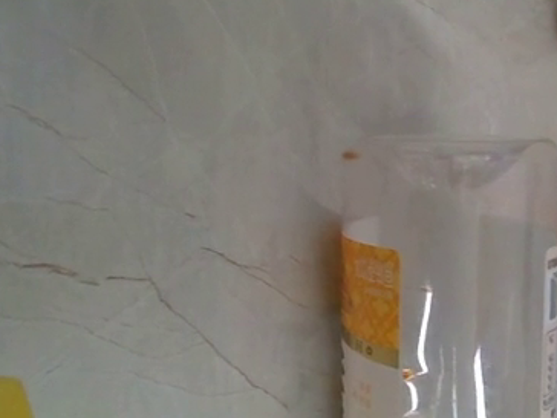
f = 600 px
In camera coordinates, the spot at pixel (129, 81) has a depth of 0.131 m.
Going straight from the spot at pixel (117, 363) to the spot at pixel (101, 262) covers 0.023 m.
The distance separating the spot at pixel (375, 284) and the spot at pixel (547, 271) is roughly 0.044 m.
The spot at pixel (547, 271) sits 0.146 m from the camera.
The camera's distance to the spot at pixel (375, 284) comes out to 0.144 m.
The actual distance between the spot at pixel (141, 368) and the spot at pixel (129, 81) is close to 0.064 m.
